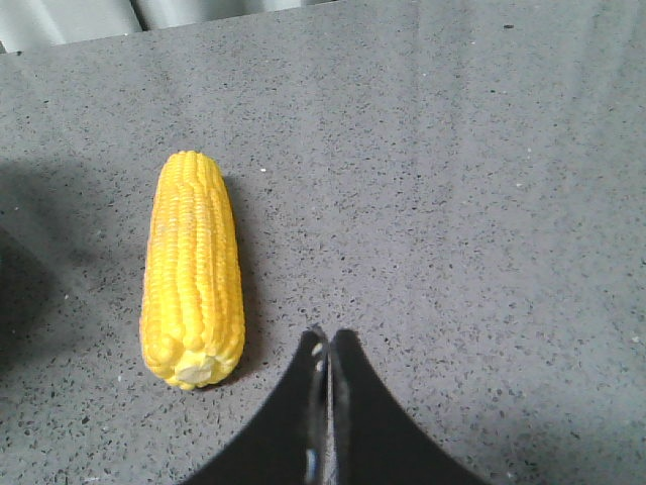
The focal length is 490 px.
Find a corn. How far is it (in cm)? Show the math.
Location: (192, 325)
Endpoints: (145, 270), (239, 270)
Size in the image = 239 - 145 = 94 px
Real size ~ 4.8 cm
Depth = focal length * real size / size in the image = 490 * 4.8 / 94 = 25.0 cm
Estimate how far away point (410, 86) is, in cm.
41.7
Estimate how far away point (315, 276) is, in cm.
29.8
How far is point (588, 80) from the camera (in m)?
0.395
